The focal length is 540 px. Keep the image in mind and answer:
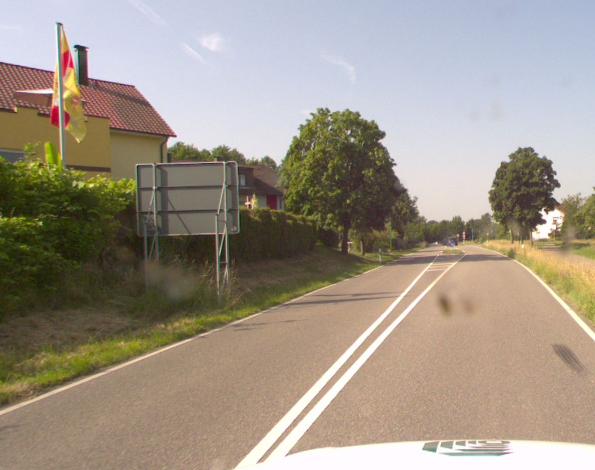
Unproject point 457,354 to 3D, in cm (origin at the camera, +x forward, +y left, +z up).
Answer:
(679, -209, -156)

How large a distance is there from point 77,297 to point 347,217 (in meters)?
26.6

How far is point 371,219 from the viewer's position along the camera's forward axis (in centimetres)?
4430

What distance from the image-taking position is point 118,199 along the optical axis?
1547 cm

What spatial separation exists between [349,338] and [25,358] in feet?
15.1

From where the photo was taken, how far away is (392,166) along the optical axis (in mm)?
36486

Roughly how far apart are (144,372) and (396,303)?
654 cm

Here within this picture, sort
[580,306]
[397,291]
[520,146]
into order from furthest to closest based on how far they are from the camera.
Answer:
[520,146] > [397,291] > [580,306]

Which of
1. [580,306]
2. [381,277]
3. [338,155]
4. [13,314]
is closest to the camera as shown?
[580,306]

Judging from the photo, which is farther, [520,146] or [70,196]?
[520,146]

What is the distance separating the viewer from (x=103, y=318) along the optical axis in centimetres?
1194

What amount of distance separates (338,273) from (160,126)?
1466 cm

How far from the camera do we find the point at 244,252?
22.2 meters

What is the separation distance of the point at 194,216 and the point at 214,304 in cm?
228

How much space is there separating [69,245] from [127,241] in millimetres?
3211

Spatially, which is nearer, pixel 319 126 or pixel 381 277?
pixel 381 277

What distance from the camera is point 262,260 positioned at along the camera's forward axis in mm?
24672

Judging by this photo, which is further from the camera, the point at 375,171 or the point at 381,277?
the point at 375,171

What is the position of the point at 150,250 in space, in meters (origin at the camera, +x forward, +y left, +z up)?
(16.52, 3.68, -0.41)

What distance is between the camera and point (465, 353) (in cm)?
674

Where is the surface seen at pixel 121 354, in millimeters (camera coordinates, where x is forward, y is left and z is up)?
(8896, 2360, -1713)

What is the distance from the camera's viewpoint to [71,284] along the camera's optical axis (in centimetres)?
1282

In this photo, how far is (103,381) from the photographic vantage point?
289 inches
